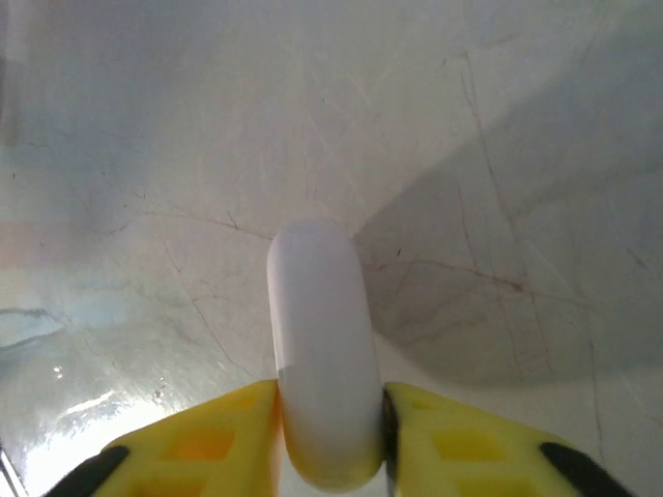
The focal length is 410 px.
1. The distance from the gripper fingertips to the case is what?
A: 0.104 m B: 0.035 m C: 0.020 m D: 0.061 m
C: 0.020 m
